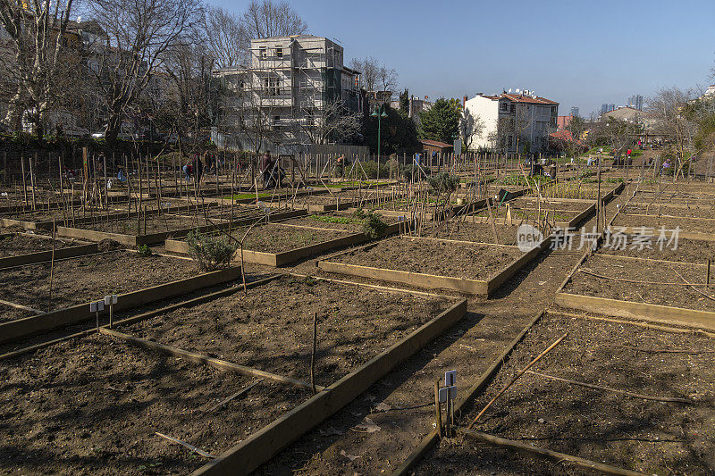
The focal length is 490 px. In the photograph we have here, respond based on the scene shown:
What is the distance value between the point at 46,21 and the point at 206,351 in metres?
26.5

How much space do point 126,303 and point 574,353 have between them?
4.68 metres

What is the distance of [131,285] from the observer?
629 centimetres

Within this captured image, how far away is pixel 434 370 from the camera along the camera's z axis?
4211 millimetres

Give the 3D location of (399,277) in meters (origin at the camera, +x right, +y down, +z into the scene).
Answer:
(0.58, 0.54, 6.76)

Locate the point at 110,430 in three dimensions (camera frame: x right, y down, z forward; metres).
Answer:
(-1.55, 1.21, 3.09)

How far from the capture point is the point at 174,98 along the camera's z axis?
38094 millimetres

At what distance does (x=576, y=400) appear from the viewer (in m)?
3.56

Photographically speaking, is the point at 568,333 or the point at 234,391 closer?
the point at 234,391

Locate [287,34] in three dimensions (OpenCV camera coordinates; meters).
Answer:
(-7.35, -21.34, 51.75)

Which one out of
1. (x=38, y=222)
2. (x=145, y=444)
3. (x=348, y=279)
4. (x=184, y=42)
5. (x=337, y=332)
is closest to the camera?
(x=145, y=444)

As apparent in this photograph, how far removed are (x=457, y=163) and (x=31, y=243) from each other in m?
17.3

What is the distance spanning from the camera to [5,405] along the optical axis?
3410 mm

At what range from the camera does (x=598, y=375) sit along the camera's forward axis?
399cm

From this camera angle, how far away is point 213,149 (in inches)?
1367

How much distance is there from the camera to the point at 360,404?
3.65m

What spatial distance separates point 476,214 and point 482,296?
6.55 meters

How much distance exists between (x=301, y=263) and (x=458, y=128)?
2098 inches

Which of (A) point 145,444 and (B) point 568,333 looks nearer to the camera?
(A) point 145,444

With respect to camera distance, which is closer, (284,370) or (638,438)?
(638,438)

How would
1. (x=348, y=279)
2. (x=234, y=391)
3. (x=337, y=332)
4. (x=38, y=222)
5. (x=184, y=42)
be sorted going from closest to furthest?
1. (x=234, y=391)
2. (x=337, y=332)
3. (x=348, y=279)
4. (x=38, y=222)
5. (x=184, y=42)

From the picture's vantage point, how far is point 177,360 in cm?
413

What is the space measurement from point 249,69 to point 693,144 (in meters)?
35.9
